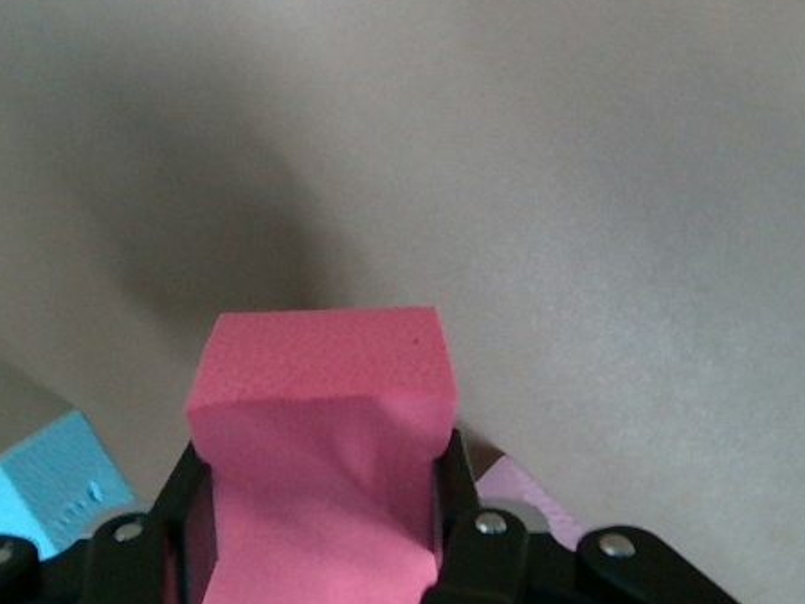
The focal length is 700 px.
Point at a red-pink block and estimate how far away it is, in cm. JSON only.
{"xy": [319, 413], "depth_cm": 13.8}
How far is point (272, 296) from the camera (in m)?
0.294
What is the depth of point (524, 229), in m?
0.289
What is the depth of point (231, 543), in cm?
14.3
